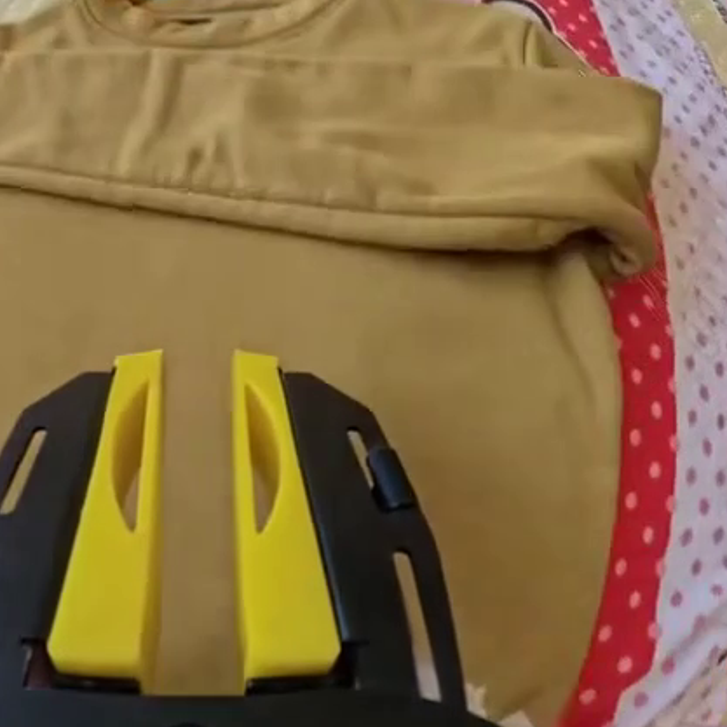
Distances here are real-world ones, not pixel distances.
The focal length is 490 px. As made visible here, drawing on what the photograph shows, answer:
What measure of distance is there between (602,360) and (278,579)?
225mm

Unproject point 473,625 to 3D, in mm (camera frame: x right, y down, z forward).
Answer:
(57, 115, 209)

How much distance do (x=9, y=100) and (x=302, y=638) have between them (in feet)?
1.260

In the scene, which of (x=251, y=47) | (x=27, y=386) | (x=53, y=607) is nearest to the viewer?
(x=53, y=607)

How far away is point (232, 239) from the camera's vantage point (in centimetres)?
25.6

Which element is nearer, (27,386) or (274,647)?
(274,647)

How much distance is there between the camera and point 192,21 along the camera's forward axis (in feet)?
1.028

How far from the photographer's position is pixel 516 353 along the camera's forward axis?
25.0 cm

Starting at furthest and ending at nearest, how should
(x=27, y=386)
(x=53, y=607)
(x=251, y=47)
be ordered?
(x=251, y=47)
(x=27, y=386)
(x=53, y=607)

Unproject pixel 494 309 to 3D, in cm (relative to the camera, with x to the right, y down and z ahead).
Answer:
(6.9, -2.7, 25.8)

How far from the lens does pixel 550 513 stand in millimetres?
227

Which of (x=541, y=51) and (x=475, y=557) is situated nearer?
(x=475, y=557)

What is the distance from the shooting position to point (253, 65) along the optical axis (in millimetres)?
293

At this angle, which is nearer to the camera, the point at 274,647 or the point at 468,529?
the point at 274,647

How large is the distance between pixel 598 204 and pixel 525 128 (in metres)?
0.074

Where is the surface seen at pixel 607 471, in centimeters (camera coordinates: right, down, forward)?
(12.3, 5.0, 23.3)

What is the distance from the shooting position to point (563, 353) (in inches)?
9.86

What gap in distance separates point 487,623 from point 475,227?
0.186 meters

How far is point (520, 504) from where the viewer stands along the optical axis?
8.93 inches

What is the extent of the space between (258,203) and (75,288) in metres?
0.113

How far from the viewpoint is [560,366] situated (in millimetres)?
248

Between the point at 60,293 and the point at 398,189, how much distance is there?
0.196m

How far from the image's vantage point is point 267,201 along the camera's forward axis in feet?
0.850
